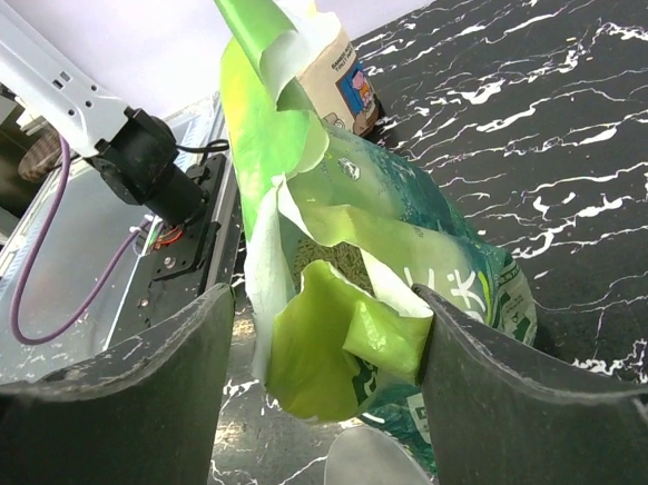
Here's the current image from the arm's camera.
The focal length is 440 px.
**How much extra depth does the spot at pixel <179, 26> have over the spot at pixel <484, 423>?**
Approximately 60.7 centimeters.

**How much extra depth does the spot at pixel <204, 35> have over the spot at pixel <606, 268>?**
Approximately 41.3 centimeters.

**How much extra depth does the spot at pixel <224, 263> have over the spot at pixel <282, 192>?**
Approximately 34.8 centimeters.

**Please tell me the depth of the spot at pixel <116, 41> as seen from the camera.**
Approximately 71.6 centimeters.

